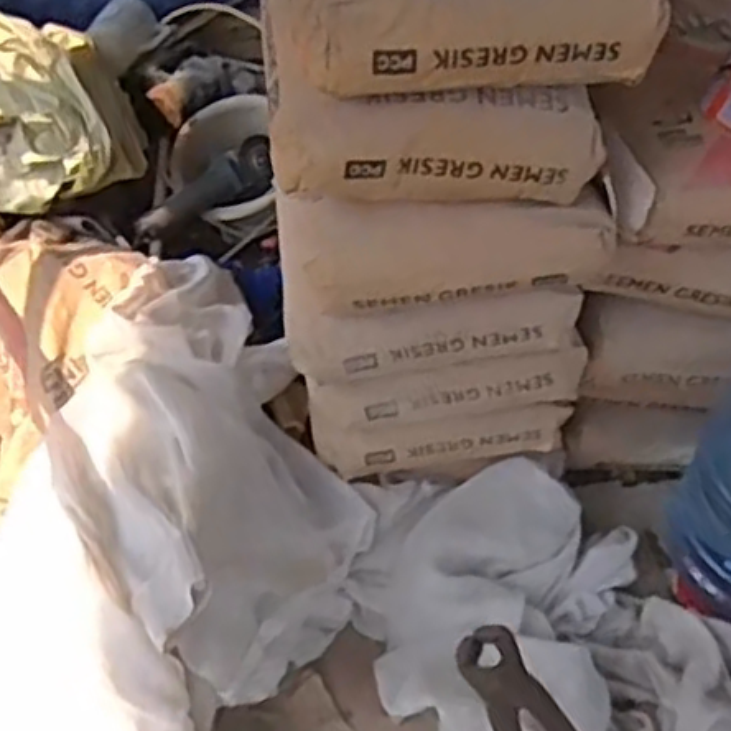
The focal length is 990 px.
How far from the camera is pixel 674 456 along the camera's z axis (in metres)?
1.543

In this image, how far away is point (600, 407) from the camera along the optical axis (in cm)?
146.6

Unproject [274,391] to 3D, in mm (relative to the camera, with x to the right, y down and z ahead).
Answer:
(-132, 36, 1434)

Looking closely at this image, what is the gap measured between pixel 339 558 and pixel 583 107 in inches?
27.45

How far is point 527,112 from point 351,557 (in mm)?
670

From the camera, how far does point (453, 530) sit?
4.612 feet

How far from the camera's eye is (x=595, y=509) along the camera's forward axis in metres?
1.611

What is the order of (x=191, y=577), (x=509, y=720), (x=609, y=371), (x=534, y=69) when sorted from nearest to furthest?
(x=509, y=720)
(x=534, y=69)
(x=191, y=577)
(x=609, y=371)

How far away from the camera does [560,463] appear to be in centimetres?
148.1

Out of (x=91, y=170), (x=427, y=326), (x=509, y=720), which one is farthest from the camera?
(x=91, y=170)

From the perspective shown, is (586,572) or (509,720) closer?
(509,720)

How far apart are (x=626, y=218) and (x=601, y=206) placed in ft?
0.115

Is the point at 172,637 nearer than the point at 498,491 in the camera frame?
Yes

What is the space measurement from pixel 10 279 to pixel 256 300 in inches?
18.48

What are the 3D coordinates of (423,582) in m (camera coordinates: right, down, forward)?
(0.079, 0.290, 1.349)

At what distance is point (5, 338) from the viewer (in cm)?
144.8

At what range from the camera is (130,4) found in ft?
5.965

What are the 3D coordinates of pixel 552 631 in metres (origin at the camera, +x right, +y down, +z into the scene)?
(0.251, 0.356, 1.351)

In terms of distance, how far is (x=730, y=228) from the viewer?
1.191m

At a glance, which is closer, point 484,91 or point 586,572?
point 484,91

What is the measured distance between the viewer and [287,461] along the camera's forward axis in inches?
54.38

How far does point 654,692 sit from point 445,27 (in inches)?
36.56

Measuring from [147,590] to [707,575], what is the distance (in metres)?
0.798
